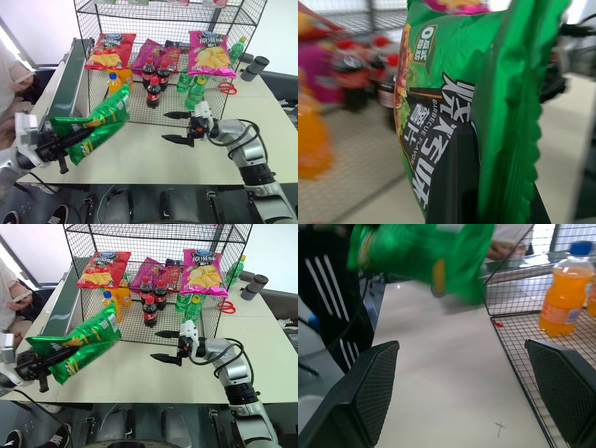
I need to know which of pixel [464, 119] and pixel [313, 100] is farther from the camera. Answer in a sentence. Pixel [313, 100] is the more distant one.
Is pixel [478, 3] less than 300 millimetres away from where the picture was taken? Yes or no? No
Can you estimate how far pixel [540, 208] is from pixel [464, 119]? A rough figure will do. Tell me briefly. roughly 51 millimetres
Which has the larger depth value, pixel [443, 51] or pixel [540, 208]? Answer in a sentence. Pixel [443, 51] lies farther out.
Find which of pixel [313, 119] and pixel [321, 85] lies farther from the camera. Answer in a sentence. Pixel [321, 85] is further.
